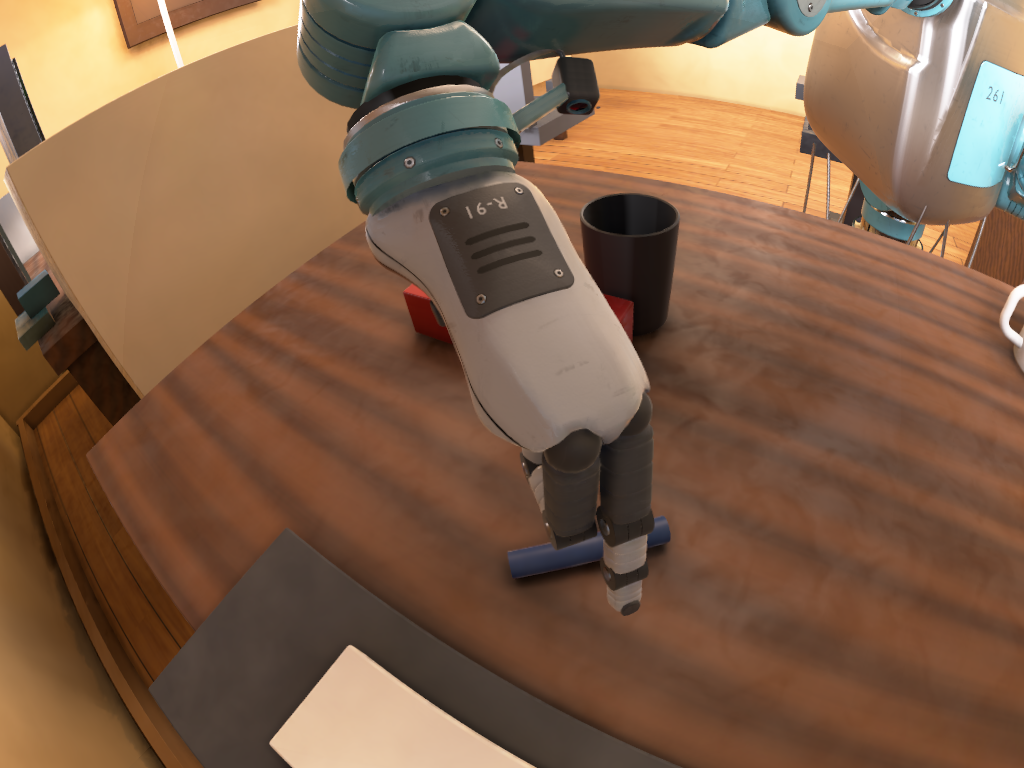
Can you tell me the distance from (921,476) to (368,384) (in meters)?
0.43

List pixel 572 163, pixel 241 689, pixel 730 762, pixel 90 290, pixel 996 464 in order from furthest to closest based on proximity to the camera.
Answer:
pixel 572 163 → pixel 90 290 → pixel 996 464 → pixel 241 689 → pixel 730 762

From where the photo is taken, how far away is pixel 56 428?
163.4cm

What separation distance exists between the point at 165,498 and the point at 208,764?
0.23 m

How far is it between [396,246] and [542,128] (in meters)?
1.63

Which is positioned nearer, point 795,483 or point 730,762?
point 730,762

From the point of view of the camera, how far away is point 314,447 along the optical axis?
0.35m

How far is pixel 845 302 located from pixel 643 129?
3219 millimetres

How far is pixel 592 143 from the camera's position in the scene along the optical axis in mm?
2909

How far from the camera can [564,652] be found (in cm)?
23.0

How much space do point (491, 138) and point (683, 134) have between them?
343.4 cm

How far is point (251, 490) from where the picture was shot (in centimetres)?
32.9

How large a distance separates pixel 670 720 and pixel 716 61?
15.231 feet

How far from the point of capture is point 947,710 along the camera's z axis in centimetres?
15.2

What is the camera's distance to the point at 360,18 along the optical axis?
0.12 m

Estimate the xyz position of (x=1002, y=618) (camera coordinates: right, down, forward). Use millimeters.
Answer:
(304, 146, 173)

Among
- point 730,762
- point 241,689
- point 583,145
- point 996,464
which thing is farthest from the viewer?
point 583,145

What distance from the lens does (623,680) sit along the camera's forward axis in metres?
0.21

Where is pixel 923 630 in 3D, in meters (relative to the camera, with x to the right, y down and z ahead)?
(0.236, 0.141, 0.189)

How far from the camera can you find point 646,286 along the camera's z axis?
0.35 m

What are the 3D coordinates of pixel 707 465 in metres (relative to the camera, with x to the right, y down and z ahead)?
(0.125, 0.052, 0.298)

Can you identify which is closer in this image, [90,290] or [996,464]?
[996,464]

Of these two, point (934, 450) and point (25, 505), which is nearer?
point (934, 450)
